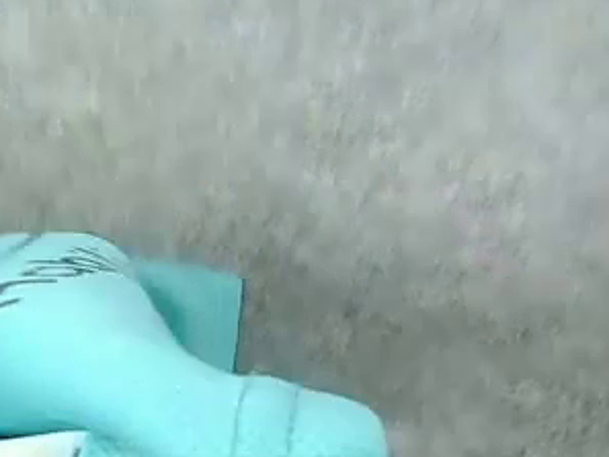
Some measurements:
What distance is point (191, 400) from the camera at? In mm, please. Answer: 124 mm or so.
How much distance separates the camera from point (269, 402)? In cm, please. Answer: 12.3 cm.
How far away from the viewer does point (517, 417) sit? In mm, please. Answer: Around 353 mm.
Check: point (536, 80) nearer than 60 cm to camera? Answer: yes
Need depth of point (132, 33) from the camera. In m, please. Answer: About 0.399 m from the camera.
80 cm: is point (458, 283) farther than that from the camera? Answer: no
